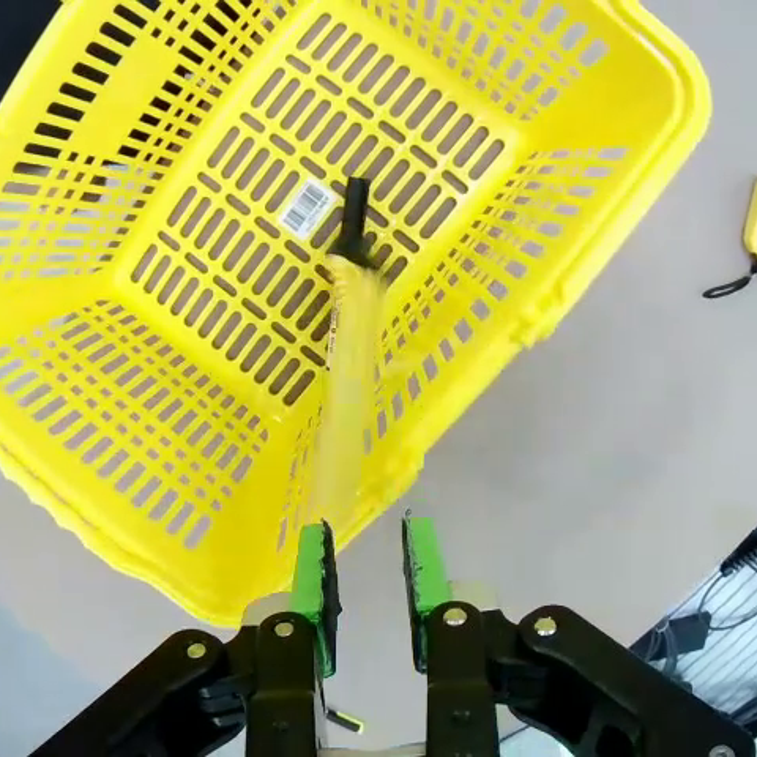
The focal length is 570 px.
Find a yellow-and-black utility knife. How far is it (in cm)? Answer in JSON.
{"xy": [349, 300], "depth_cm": 33.1}
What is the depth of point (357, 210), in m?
0.36
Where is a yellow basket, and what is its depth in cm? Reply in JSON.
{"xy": [70, 205], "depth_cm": 30.8}
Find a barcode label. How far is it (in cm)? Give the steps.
Pixel: (306, 205)
Opposite edges: (290, 231), (325, 186)
Size in the image = sqrt((325 - 290)^2 + (231 - 186)^2) = 57 px
True size ≈ 4.0 cm
Depth = focal length * true size / size in the image = 570 * 4.0 / 57 = 40.0 cm
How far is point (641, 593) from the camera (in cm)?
44.8
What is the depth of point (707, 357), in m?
0.38
